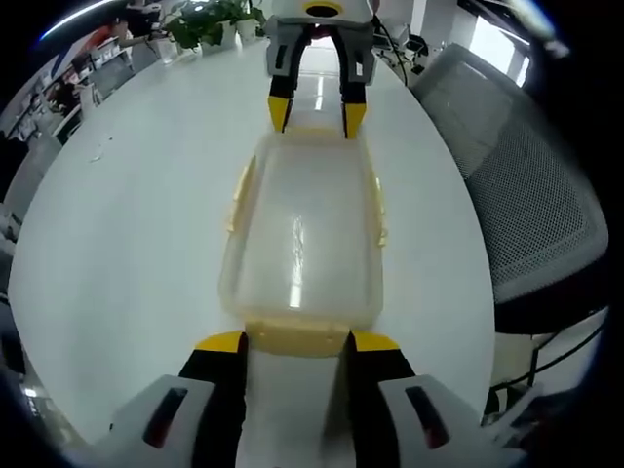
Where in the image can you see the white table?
[117,224]

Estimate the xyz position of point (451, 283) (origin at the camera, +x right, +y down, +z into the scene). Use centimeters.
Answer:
(11.8, 3.8, 13.4)

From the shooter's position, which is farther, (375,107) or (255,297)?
(375,107)

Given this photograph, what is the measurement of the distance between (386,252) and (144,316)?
0.642 ft

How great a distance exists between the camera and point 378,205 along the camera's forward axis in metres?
0.163

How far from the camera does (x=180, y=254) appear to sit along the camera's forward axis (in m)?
0.141

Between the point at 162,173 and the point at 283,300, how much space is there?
190 mm

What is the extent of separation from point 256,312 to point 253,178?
11.2cm

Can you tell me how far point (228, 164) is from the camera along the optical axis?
184mm

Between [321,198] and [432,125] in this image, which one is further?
[432,125]

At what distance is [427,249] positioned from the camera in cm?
14.7

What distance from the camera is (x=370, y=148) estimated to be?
0.198m

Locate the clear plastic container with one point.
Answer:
(302, 229)

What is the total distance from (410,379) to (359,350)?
0.032 m

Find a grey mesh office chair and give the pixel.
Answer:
(531, 195)

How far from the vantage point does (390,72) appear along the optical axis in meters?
0.360

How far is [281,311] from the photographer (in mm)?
125

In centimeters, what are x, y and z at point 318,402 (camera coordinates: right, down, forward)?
(0.8, 10.4, 9.9)

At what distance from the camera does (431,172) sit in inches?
7.43
